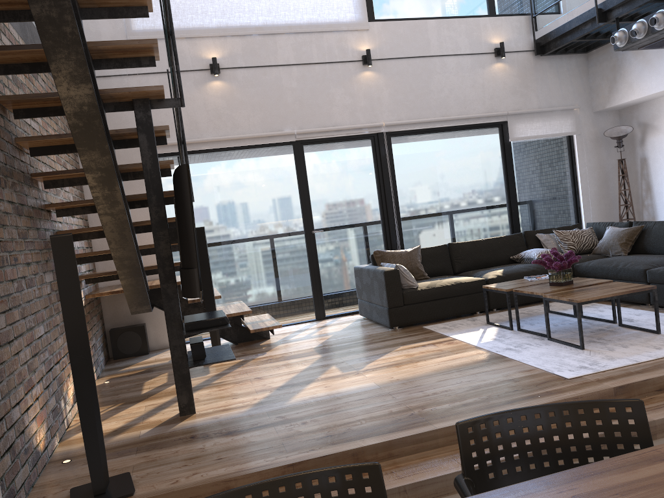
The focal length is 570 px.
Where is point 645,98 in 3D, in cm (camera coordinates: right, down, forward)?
(368, -187, 676)

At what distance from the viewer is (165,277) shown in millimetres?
3610

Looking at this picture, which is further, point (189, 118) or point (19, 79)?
point (189, 118)

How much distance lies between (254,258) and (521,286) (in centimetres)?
291

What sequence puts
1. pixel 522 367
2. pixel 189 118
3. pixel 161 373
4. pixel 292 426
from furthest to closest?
pixel 189 118, pixel 161 373, pixel 522 367, pixel 292 426

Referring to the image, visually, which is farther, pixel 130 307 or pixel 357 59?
pixel 357 59

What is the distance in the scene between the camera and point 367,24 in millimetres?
6551

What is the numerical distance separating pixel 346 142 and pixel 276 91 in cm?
97

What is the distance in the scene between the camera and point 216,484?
103 inches

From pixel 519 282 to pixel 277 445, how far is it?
2.97 meters

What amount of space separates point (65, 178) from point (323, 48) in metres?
3.52

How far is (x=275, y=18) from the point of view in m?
6.28

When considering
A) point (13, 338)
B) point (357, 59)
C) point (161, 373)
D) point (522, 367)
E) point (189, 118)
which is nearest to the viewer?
point (13, 338)

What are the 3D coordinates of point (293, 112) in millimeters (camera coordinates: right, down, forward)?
(-428, -1611, 6372)

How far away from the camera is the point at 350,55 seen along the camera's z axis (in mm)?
6522

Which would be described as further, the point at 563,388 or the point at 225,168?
the point at 225,168

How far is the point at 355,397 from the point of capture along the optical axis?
358 centimetres

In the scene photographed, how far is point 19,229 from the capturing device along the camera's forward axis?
3.26 m

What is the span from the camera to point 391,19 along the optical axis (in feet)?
21.9

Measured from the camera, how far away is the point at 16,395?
2780 millimetres

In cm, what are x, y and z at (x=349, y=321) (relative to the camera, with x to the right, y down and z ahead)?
(19, 69, 622)

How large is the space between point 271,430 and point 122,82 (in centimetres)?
429

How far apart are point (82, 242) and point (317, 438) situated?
3416 millimetres
